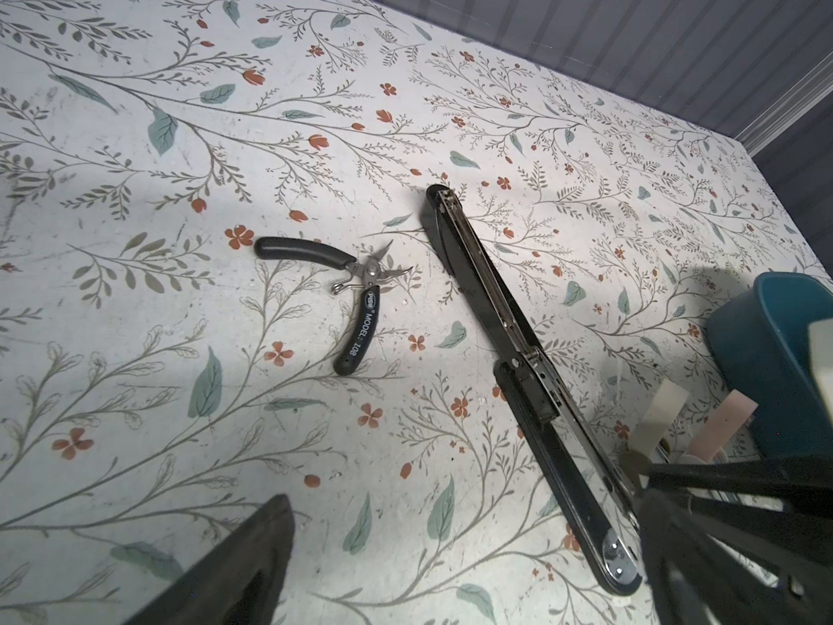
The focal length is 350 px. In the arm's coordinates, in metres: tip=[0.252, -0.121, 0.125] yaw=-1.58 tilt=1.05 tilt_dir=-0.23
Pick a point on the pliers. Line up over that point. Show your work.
Pliers: pixel (275, 248)
Where the gripper would land: (384, 529)
Gap right in the image ≈ -0.086 m
Gap up in the image ≈ 0.141 m
Image right, in the arm's axes = (cos(yaw), sin(yaw)) = (cos(-1.58), sin(-1.58)) = (-0.009, -1.000)
Image up, in the arm's axes = (-sin(yaw), cos(yaw)) = (1.000, -0.009)
Move = gap right × image right + gap up × image up = -0.086 × (-0.009, -1.000) + 0.141 × (1.000, -0.009) = (0.142, 0.085) m
Target = tip + move = (0.252, -0.121) + (0.142, 0.085) = (0.394, -0.036) m
Distance to move = √(0.142² + 0.085²) = 0.165 m
Lined up before the move (within 0.02 m)? 0.165 ≥ 0.02, so no
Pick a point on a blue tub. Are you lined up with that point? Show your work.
Blue tub: pixel (758, 328)
Where the gripper would land: (384, 529)
Gap right in the image ≈ 0.300 m
Gap up in the image ≈ 0.141 m
Image right, in the arm's axes = (cos(yaw), sin(yaw)) = (cos(-1.58), sin(-1.58)) = (-0.009, -1.000)
Image up, in the arm's axes = (-sin(yaw), cos(yaw)) = (1.000, -0.009)
Move = gap right × image right + gap up × image up = 0.300 × (-0.009, -1.000) + 0.141 × (1.000, -0.009) = (0.138, -0.301) m
Target = tip + move = (0.252, -0.121) + (0.138, -0.301) = (0.390, -0.422) m
Distance to move = √(0.138² + (-0.301)²) = 0.331 m
Lined up (within 0.02 m)? 0.331 ≥ 0.02, so no
